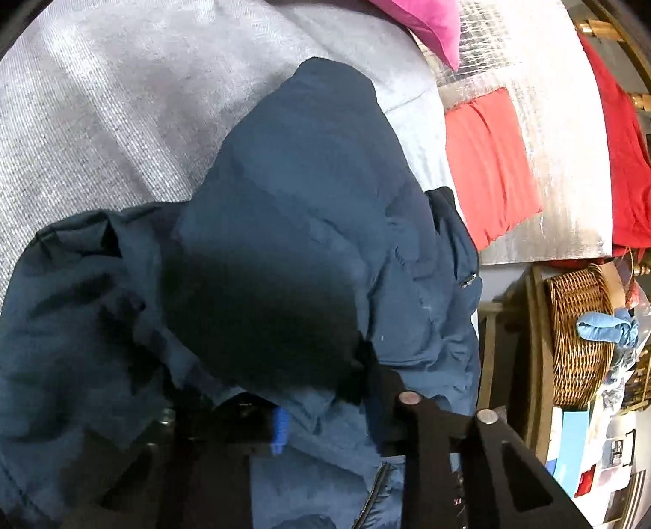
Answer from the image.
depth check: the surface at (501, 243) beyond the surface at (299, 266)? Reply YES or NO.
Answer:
YES
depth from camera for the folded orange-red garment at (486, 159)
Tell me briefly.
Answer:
It's about 52.0 centimetres away.
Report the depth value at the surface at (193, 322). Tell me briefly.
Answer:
Around 8.2 centimetres.
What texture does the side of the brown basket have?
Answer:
It has a woven wicker texture.
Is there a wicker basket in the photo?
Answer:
Yes, there is.
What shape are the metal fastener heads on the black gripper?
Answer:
Round
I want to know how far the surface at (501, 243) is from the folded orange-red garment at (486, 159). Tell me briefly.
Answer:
Roughly 37.4 centimetres in a straight line.
